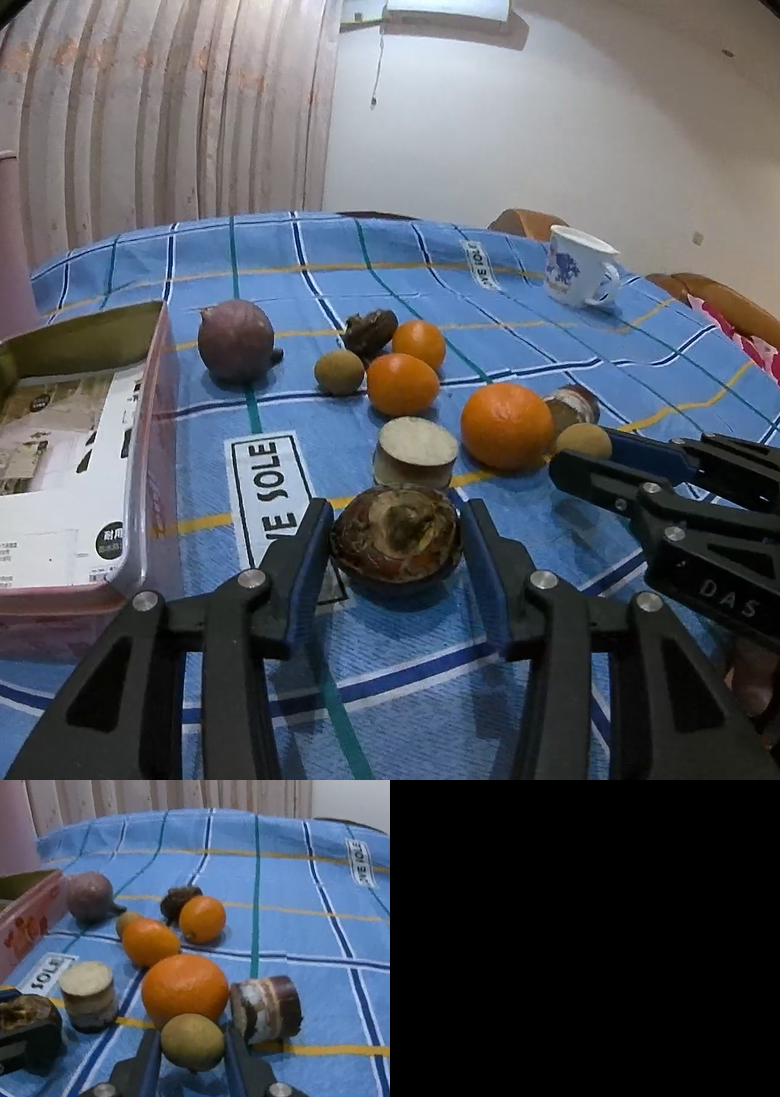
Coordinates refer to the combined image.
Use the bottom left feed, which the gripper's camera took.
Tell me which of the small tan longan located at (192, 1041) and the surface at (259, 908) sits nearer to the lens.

small tan longan located at (192, 1041)

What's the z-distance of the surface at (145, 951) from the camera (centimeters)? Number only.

19.4

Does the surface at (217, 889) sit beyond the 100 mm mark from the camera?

yes

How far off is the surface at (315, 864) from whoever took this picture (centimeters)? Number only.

37.2

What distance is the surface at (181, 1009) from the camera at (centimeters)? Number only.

13.7

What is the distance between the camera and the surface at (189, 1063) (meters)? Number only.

0.105

